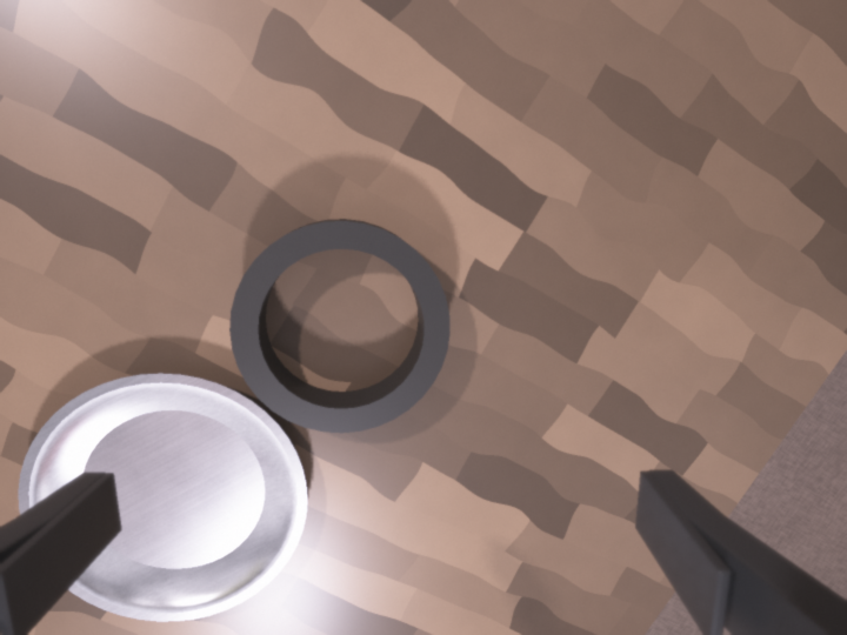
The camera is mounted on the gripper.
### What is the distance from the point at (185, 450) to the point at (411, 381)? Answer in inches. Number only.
4.8

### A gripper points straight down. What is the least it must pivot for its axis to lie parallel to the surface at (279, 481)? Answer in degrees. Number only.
65

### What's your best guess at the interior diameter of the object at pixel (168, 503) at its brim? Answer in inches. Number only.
4.9

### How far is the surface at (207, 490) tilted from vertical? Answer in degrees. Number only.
90

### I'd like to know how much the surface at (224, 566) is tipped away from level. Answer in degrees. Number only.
21

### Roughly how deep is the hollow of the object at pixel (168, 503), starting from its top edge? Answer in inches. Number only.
0.4

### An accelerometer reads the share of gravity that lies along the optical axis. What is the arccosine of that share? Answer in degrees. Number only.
15

